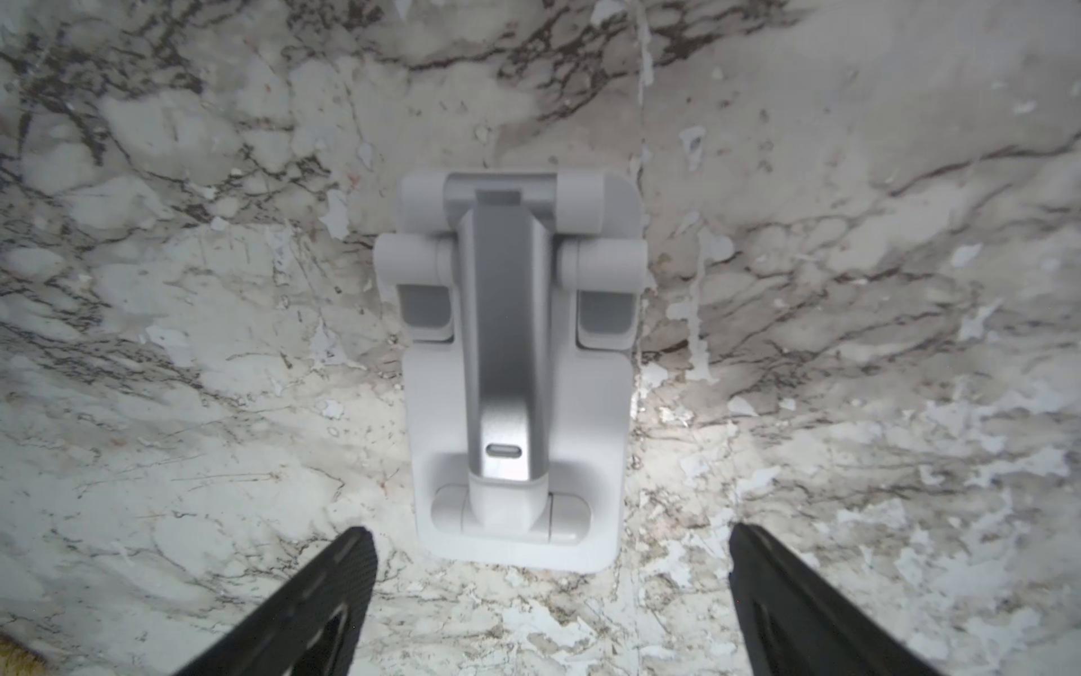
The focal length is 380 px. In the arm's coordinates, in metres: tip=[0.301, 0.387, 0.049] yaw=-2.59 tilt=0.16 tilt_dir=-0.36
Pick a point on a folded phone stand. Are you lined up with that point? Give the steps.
Folded phone stand: at (514, 375)
Going straight down, the gripper lands at: (548, 525)
Gap right in the image ≈ -0.009 m
Gap up in the image ≈ 0.041 m
Image right, in the arm's axes = (cos(yaw), sin(yaw)) = (cos(-2.59), sin(-2.59)) = (-0.852, -0.524)
Image up, in the arm's axes = (-sin(yaw), cos(yaw)) = (0.524, -0.852)
Move = gap right * image right + gap up * image up = -0.009 * (-0.852, -0.524) + 0.041 * (0.524, -0.852) = (0.029, -0.030) m
Target = tip + move = (0.301, 0.387) + (0.029, -0.030) = (0.330, 0.357) m
Distance to move = sqrt(0.029^2 + (-0.030)^2) = 0.042 m
Lined up (within 0.02 m)? 0.042 >= 0.02, so no
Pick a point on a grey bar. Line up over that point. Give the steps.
Grey bar: at (505, 327)
Going straight down, the gripper lands at: (548, 525)
Gap right in the image ≈ -0.011 m
Gap up in the image ≈ 0.053 m
Image right, in the arm's axes = (cos(yaw), sin(yaw)) = (cos(-2.59), sin(-2.59)) = (-0.852, -0.524)
Image up, in the arm's axes = (-sin(yaw), cos(yaw)) = (0.524, -0.852)
Move = gap right * image right + gap up * image up = -0.011 * (-0.852, -0.524) + 0.053 * (0.524, -0.852) = (0.037, -0.039) m
Target = tip + move = (0.301, 0.387) + (0.037, -0.039) = (0.338, 0.348) m
Distance to move = sqrt(0.037^2 + (-0.039)^2) = 0.054 m
Lined up already (within 0.02 m)? 0.054 >= 0.02, so no
